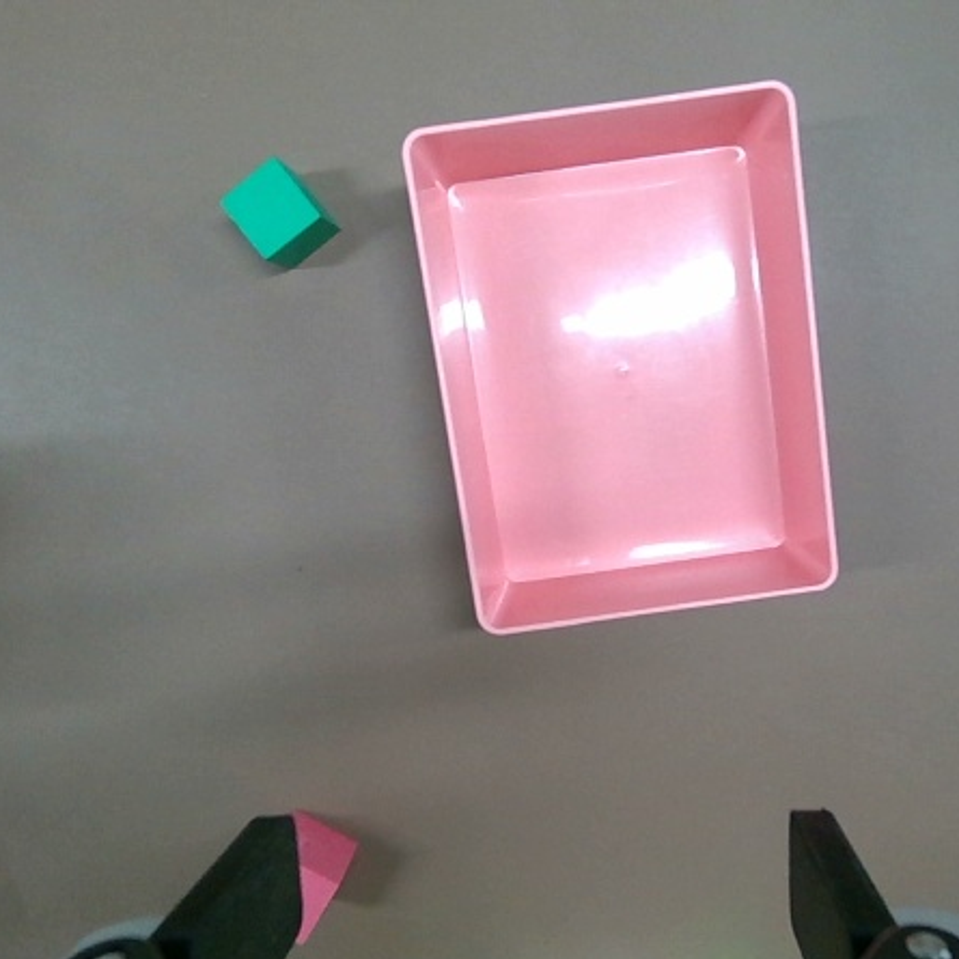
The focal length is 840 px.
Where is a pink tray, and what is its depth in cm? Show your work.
Location: (811, 432)
Opposite edges: (595, 105), (663, 611)
Apparent size = sqrt((663 - 595)^2 + (611 - 105)^2) = 511 px
Real size ≈ 32.4 cm
Depth = focal length * real size / apparent size = 840 * 32.4 / 511 = 53.3 cm
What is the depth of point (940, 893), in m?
0.699
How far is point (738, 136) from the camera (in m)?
0.577
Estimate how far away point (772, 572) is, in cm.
59.1
